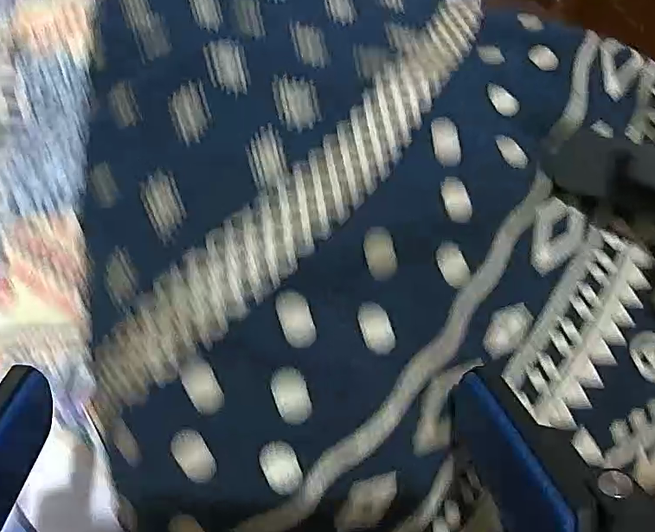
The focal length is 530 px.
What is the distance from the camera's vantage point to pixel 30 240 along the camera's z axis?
19.1 centimetres

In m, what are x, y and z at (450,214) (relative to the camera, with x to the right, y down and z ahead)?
(0.036, -0.015, 0.153)

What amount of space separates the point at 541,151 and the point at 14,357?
0.641ft

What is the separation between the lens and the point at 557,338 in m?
0.139

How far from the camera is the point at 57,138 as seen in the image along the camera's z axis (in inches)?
8.44

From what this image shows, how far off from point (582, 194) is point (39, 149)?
22.0 cm

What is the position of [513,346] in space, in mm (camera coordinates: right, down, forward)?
(51, 22, 139)

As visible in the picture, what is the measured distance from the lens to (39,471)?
5.52 inches

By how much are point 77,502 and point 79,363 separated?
5.0cm

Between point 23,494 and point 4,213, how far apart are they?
0.393 feet

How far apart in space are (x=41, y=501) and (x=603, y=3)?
2.201 metres

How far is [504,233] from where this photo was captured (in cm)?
15.3

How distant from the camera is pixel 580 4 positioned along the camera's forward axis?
1768mm

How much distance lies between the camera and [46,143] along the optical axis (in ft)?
0.697

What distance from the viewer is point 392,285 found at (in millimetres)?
144

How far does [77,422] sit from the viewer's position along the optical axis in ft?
0.502

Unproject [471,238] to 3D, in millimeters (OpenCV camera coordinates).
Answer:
(42, -8, 151)
